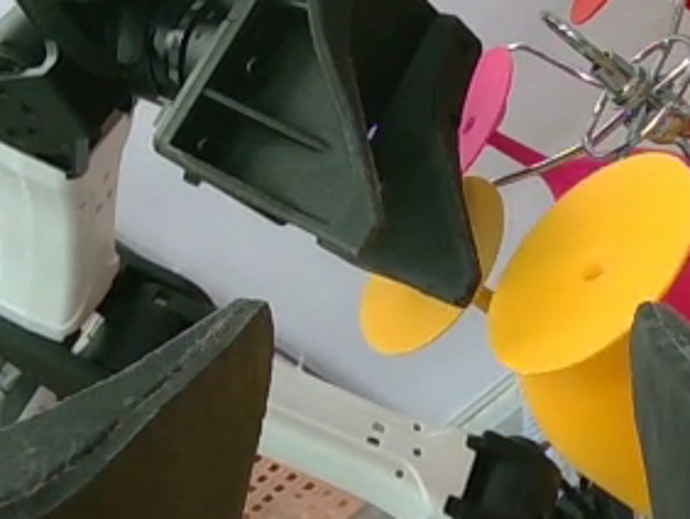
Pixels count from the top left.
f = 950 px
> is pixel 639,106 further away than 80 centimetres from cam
No.
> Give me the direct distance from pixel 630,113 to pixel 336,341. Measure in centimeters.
~69 centimetres.
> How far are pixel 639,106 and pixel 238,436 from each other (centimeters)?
~25 centimetres.
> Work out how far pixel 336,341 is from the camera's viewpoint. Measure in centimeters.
~100 centimetres.
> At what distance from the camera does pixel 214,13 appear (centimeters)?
~36 centimetres.
